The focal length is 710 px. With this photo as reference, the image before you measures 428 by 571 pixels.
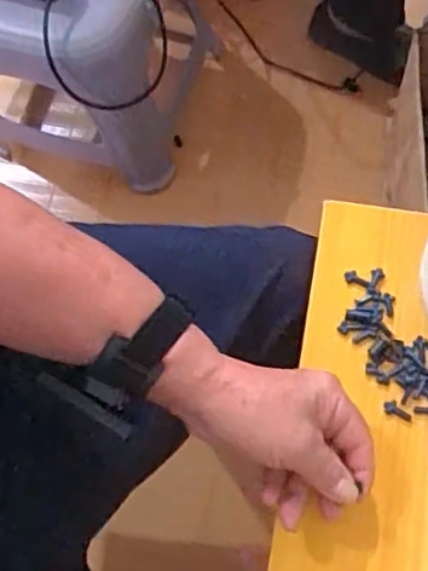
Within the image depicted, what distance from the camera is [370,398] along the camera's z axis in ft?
1.64

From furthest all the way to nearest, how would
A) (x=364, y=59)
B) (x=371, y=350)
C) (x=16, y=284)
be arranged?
(x=364, y=59), (x=371, y=350), (x=16, y=284)

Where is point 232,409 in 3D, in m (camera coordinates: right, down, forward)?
(0.011, 0.072, 0.419)

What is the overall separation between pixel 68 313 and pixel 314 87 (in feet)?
2.86

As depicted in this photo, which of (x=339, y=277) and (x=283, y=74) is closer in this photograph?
(x=339, y=277)

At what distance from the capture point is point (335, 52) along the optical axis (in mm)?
1138

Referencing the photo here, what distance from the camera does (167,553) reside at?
3.156ft

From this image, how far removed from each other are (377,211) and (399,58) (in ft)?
2.11

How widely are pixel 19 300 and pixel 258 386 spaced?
0.15 metres

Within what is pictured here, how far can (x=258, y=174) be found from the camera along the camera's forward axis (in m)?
1.16

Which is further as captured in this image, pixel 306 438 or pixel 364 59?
pixel 364 59

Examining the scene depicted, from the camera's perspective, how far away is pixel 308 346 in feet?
1.70

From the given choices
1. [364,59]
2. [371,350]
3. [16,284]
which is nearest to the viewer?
[16,284]

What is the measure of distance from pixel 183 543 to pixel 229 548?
6.2 centimetres

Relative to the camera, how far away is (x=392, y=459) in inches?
19.06

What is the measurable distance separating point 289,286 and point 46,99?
66.8 centimetres

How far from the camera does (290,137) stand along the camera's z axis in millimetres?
1160

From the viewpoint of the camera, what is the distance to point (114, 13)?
0.91 m

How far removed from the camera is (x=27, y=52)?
0.90m

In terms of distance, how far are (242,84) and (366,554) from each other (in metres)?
0.90

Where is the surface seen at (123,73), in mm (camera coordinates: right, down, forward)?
(-116, -277, 935)

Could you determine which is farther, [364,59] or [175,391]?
[364,59]

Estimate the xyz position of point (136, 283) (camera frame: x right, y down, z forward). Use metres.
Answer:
(-0.045, -0.001, 0.422)
